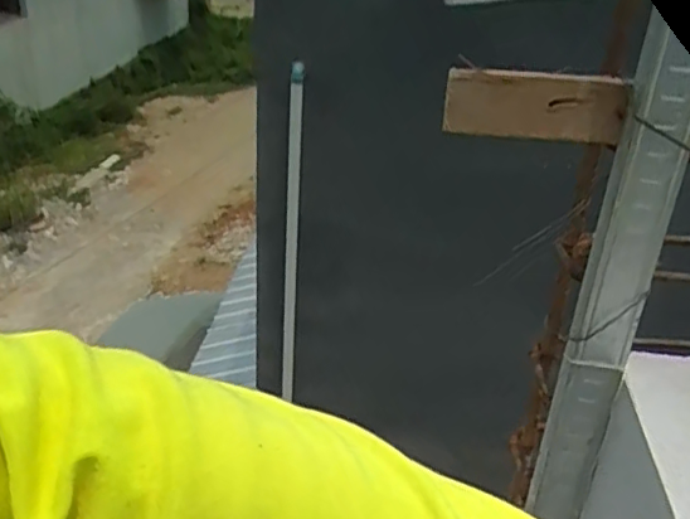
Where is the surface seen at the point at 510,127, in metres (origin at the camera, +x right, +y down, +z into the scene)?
(0.095, -0.076, 0.415)

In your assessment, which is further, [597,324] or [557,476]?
[557,476]

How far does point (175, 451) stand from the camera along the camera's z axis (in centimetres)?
19.8

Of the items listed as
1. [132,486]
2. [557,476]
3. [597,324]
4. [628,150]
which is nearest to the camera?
[132,486]

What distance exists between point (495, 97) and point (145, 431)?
11.34 inches

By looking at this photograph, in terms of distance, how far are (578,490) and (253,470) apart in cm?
37.7

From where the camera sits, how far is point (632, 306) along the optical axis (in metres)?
0.442

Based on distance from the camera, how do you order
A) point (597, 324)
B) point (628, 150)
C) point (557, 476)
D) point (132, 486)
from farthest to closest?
point (557, 476), point (597, 324), point (628, 150), point (132, 486)

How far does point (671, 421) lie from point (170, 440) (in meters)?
0.336

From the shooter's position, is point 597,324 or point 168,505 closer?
point 168,505

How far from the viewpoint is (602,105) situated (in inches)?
16.12

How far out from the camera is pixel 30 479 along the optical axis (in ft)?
0.595

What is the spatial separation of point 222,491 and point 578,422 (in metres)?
0.350

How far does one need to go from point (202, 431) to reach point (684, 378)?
14.60 inches

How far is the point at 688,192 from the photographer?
1.765ft

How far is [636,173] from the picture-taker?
0.403m

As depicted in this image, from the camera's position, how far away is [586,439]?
49.3 cm

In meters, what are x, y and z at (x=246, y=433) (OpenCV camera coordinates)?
(-0.029, 0.050, 0.208)

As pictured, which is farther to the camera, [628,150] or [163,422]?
[628,150]

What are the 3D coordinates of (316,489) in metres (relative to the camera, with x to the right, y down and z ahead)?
(-0.008, 0.066, 0.207)

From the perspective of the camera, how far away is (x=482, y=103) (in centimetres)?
40.9

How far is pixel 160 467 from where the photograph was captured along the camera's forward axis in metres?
0.196

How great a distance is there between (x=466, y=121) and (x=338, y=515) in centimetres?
26.7
